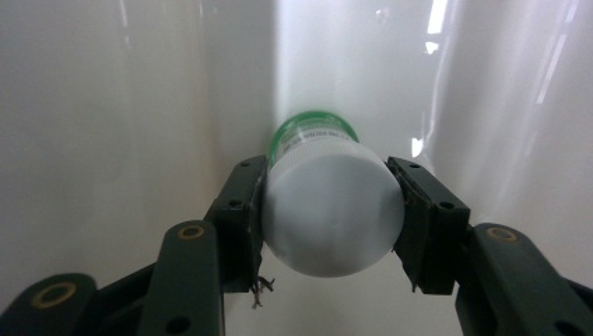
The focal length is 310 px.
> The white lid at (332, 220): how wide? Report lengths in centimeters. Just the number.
3.8
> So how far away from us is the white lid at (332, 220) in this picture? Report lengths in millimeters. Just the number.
82
